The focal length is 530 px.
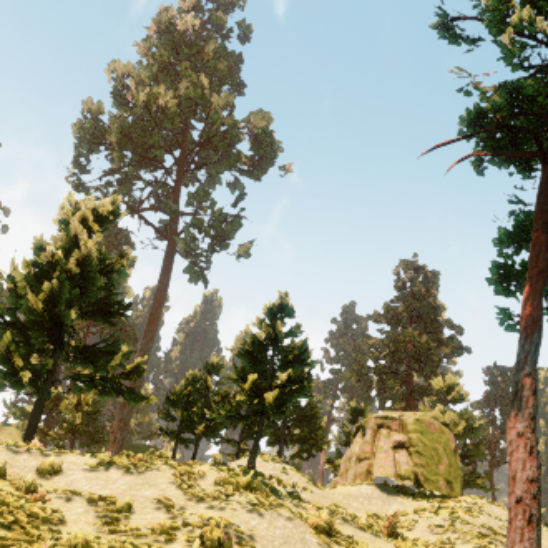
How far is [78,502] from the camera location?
11046mm

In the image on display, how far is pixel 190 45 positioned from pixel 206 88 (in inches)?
278

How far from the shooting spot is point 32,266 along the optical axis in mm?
17896

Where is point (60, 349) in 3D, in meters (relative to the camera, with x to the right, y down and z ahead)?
(-7.33, 2.66, 17.61)

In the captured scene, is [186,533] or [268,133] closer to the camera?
[186,533]

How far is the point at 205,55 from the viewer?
6087cm

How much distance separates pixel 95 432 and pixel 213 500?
30750 mm

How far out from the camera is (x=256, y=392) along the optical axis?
51.9 feet

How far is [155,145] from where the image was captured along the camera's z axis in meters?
56.5

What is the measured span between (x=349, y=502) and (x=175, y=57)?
55.4 meters

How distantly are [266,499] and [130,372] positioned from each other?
7262mm

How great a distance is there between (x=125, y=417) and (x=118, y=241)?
77.4 ft

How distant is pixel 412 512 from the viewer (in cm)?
1955

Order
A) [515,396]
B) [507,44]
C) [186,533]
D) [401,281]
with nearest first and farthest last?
1. [186,533]
2. [515,396]
3. [507,44]
4. [401,281]

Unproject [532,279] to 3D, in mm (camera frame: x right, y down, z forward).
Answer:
(6351, 256, 13641)

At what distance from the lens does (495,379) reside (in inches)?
2704

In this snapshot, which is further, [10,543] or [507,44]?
[507,44]

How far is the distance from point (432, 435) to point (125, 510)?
16.8 meters

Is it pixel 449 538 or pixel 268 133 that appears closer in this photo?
pixel 449 538

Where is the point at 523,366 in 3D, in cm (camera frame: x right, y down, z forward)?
(573, 221, 1241)

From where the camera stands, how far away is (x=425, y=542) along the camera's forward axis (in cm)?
1562

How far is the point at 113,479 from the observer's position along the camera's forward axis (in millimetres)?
12388

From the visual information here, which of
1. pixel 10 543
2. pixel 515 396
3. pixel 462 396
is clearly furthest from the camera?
pixel 462 396
